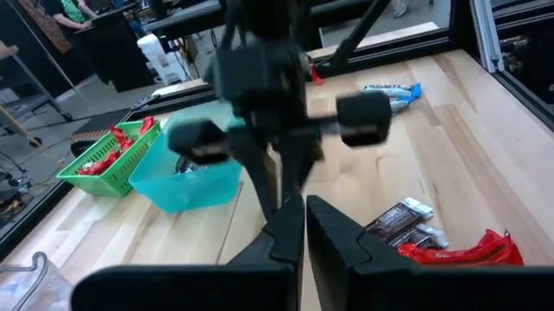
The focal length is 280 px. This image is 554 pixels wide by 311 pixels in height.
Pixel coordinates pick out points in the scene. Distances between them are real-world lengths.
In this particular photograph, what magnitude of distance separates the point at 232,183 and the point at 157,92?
1.839 feet

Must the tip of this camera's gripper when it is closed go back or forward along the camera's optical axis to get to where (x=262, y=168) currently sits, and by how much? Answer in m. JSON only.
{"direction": "forward", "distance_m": 0.115}

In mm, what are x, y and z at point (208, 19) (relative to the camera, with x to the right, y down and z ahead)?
(-231, -450, 903)

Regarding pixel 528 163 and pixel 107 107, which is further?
pixel 107 107

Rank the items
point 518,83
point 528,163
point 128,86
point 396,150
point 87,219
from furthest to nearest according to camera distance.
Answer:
point 128,86 > point 87,219 > point 518,83 > point 396,150 > point 528,163

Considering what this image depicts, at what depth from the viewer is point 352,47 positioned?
530mm

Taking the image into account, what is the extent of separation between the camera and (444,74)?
0.451m

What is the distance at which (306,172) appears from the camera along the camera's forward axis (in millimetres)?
237

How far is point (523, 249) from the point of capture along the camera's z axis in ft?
0.722

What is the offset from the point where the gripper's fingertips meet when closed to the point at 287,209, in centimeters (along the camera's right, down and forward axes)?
(-0.7, -0.3, -2.0)

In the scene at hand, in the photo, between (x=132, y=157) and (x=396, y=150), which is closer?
(x=396, y=150)

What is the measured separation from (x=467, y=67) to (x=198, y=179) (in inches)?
17.64

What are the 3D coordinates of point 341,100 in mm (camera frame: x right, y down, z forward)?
(46, -43, 210)

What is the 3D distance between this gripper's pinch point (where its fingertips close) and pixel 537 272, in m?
0.078

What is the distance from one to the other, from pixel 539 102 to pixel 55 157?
12.201 ft

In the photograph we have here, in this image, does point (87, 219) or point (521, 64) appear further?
point (521, 64)

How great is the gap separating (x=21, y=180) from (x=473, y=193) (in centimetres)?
361.9

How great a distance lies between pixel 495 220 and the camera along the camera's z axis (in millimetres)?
243

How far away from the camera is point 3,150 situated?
3375 mm

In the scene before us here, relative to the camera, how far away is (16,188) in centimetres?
258.8

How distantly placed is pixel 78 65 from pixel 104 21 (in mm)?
1755

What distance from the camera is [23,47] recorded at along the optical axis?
377.2cm

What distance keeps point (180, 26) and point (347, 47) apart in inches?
25.45

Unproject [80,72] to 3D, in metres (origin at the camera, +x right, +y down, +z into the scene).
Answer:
(-3.380, -1.449, 4.722)

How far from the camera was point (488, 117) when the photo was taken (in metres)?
0.347

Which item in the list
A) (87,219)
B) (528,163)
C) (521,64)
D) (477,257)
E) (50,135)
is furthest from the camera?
(50,135)

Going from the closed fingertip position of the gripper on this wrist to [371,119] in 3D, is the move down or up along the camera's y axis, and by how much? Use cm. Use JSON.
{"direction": "up", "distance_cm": 4.7}
